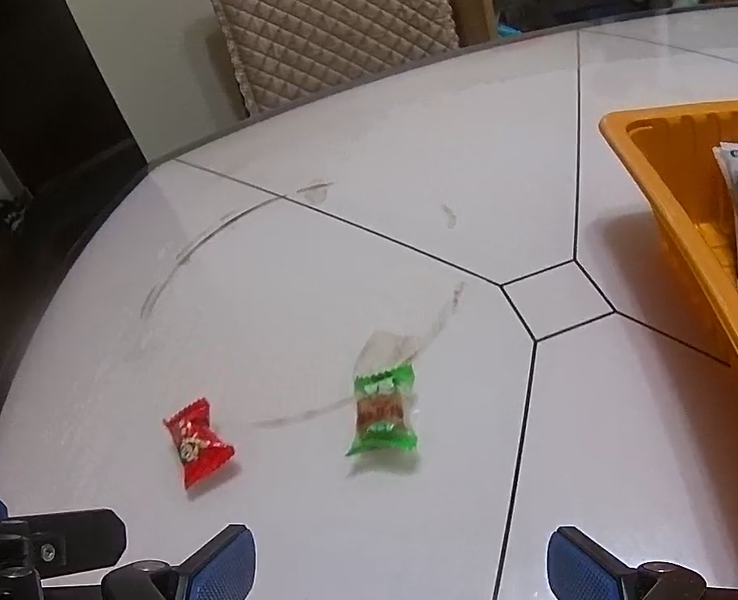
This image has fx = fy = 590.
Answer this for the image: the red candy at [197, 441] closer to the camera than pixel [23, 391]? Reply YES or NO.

YES.

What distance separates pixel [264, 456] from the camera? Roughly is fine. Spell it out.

Twenty-eight centimetres.

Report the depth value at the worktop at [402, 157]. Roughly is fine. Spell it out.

Forty-four centimetres.

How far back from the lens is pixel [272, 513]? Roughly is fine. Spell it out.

Twenty-five centimetres.

